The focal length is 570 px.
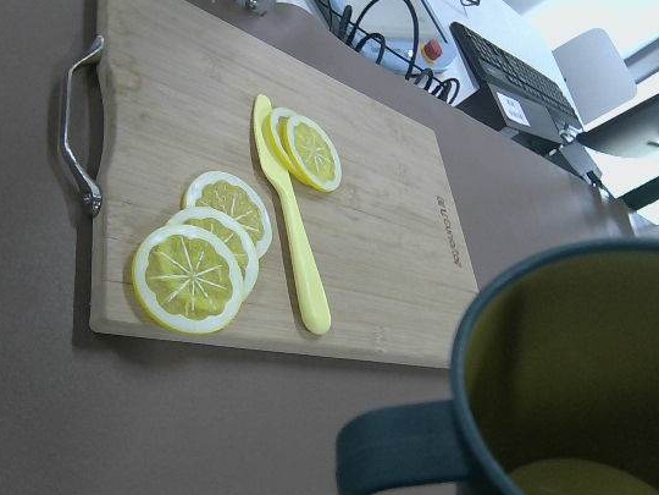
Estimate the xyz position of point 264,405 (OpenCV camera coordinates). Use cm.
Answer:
(-3.6, 8.6, 31.0)

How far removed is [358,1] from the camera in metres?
0.81

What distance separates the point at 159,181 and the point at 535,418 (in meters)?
0.23

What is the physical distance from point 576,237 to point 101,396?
0.69 m

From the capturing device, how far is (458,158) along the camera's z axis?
62.0 cm

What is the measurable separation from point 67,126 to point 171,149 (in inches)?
2.13

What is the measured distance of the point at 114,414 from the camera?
25.3cm

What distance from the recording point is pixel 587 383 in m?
0.15

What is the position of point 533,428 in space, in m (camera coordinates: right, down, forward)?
(0.058, 0.051, 0.160)

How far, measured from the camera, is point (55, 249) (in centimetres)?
26.7

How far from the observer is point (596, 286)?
0.444 feet

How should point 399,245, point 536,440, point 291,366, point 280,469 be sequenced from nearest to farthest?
point 536,440 → point 280,469 → point 291,366 → point 399,245

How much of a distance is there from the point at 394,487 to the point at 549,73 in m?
1.56

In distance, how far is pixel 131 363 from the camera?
269mm

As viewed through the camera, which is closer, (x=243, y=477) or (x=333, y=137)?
(x=243, y=477)

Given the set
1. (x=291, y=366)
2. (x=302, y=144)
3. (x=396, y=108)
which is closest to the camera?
(x=291, y=366)

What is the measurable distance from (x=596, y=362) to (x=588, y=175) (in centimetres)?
108.0

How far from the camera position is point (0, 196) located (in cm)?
26.1

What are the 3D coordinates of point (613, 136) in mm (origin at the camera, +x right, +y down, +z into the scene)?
(446, -175, 896)

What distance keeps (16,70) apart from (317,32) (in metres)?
0.29

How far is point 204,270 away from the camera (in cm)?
28.9

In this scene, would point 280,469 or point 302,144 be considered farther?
point 302,144
